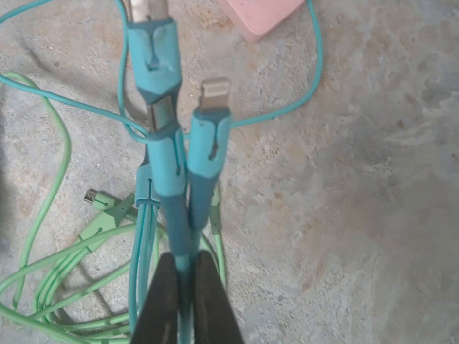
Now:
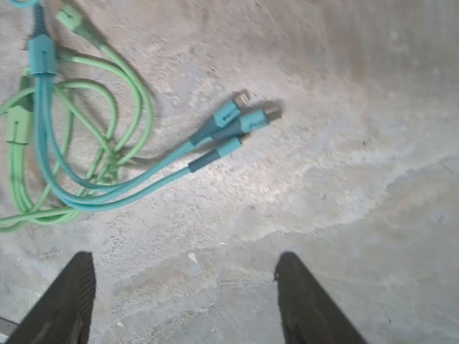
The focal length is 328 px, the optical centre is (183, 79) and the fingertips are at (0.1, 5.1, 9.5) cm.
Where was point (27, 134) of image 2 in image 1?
[97, 244]
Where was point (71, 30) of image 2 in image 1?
[206, 204]
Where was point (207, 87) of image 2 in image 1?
[272, 334]
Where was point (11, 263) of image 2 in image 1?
out of view
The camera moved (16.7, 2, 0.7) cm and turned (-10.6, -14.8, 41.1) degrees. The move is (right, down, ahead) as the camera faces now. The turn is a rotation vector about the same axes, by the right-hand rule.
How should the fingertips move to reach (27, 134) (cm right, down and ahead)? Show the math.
Same point in image 1: (97, 244)
Lens distortion: small
With the camera's turn undone = (97, 244) rotated by (10.6, 14.8, -41.1) degrees = (280, 165)
Parallax in x = 280 - 27 = 253 px
Pixels from centre = 280 - 183 = 97 px
Depth = (focal length × move right - pixels from centre × move ahead) / parallax = (328 × 16.7 - 97 × 0.7) / 253 = (5477.6 - 67.9) / 253 = 5409.7 / 253 = 21.4 cm
Right of the camera ≈ -10.1 cm
Down from the camera ≈ 3.3 cm
Offset = (right, down, depth) - fingertips = (-10.1, 3.3, 21.4) - (0.1, 5.1, 9.5) = (-10.2, -1.8, 11.9) cm
If I closed now, would that point be between the fingertips? no
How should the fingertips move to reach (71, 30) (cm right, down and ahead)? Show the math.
Same point in image 1: (206, 204)
Lens distortion: small
With the camera's turn undone = (206, 204) rotated by (10.6, 14.8, -41.1) degrees = (345, 73)
Parallax in x = 345 - 71 = 274 px
Pixels from centre = 345 - 183 = 162 px
Depth = (focal length × move right - pixels from centre × move ahead) / parallax = (328 × 16.7 - 162 × 0.7) / 274 = (5477.6 - 113.4) / 274 = 5364.2 / 274 = 19.6 cm
Right of the camera ≈ -6.6 cm
Down from the camera ≈ -2.8 cm
Offset = (right, down, depth) - fingertips = (-6.6, -2.8, 19.6) - (0.1, 5.1, 9.5) = (-6.7, -7.9, 10.1) cm
If I closed now, would that point be between the fingertips? no
